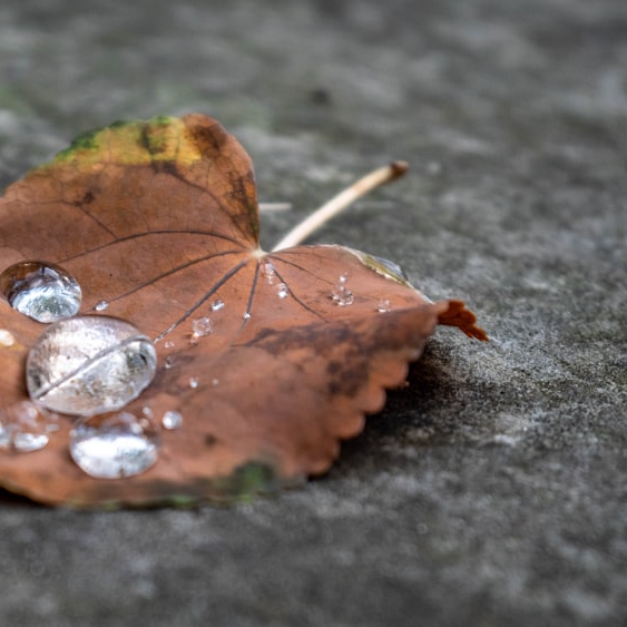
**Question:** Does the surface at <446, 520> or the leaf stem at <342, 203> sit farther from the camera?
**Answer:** The leaf stem at <342, 203>.

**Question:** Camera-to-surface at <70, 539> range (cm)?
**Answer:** 8.8 cm.

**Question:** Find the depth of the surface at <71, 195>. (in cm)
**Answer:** 11.1 cm.

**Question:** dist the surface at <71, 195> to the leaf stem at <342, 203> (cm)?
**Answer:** 2.5 cm.

